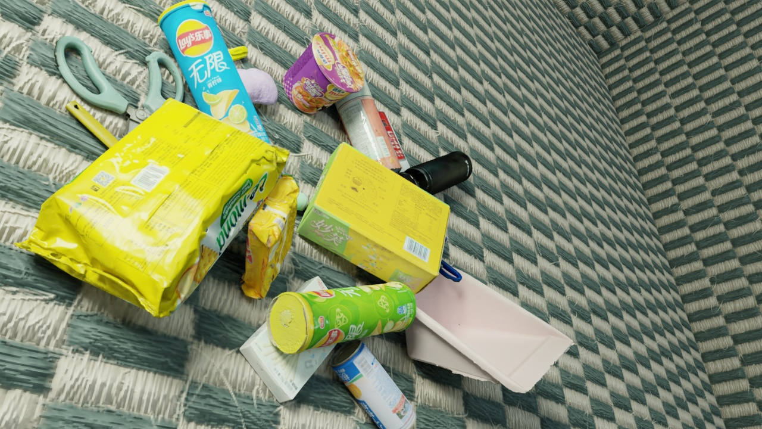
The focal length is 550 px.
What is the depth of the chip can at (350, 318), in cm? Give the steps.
Edge pixels: (267, 325), (415, 310)
True size across the line of sight ≈ 19.3 cm
Apparent size = √((415 − 267)² + (325 − 310)²) = 149 px
Depth = focal length × true size / apparent size = 550 × 19.3 / 149 = 71.2 cm
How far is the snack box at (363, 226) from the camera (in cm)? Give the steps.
Edge pixels: (315, 187), (442, 257)
True size across the line of sight ≈ 22.0 cm
Apparent size = √((442 − 315)² + (257 − 187)²) = 145 px
Depth = focal length × true size / apparent size = 550 × 22.0 / 145 = 83.4 cm
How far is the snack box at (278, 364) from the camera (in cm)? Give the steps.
Edge pixels: (326, 286), (249, 363)
True size across the line of sight ≈ 13.9 cm
Apparent size = √((326 − 249)² + (363 − 286)²) = 109 px
Depth = focal length × true size / apparent size = 550 × 13.9 / 109 = 70.1 cm
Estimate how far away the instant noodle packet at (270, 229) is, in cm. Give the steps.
Edge pixels: (280, 176), (259, 299)
True size across the line of sight ≈ 15.2 cm
Apparent size = √((280 − 259)² + (299 − 176)²) = 125 px
Depth = focal length × true size / apparent size = 550 × 15.2 / 125 = 66.9 cm
